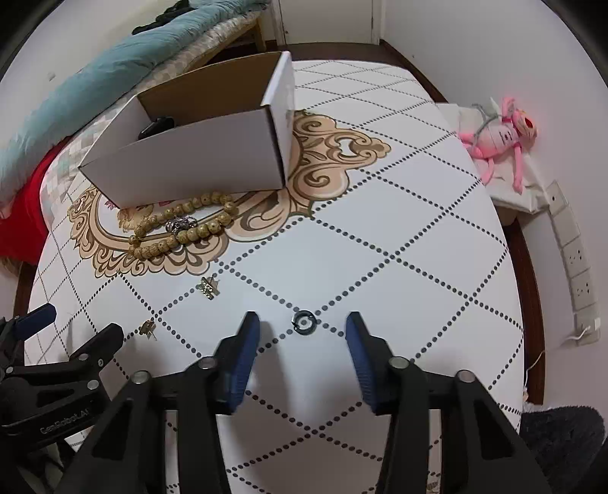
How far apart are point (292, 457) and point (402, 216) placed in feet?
0.556

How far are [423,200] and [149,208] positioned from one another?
0.757 ft

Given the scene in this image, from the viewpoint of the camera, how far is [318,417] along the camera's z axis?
0.107 meters

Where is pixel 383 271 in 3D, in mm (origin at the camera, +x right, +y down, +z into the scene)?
(50, 8, 137)

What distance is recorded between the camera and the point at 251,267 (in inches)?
5.72

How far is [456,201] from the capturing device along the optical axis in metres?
0.152

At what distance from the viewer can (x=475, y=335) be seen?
0.371 ft

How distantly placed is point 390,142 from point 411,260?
0.115 metres

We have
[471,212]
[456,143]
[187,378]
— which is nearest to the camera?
[187,378]

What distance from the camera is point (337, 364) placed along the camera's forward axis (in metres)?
0.118

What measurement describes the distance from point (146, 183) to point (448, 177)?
250 mm

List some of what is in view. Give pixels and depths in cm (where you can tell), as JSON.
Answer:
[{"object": "wooden bead bracelet", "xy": [182, 226]}, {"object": "white cardboard box", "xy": [198, 152], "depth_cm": 12.9}, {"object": "dark ring", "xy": [304, 322]}, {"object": "pink plush toy", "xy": [498, 133]}]

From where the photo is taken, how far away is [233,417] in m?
0.109

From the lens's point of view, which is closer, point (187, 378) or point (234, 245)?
point (187, 378)

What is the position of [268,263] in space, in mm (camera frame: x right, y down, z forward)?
(-21, 3, 145)

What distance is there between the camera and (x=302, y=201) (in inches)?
6.36

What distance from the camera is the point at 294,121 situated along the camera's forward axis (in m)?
0.203

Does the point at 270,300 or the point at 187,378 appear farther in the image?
the point at 270,300
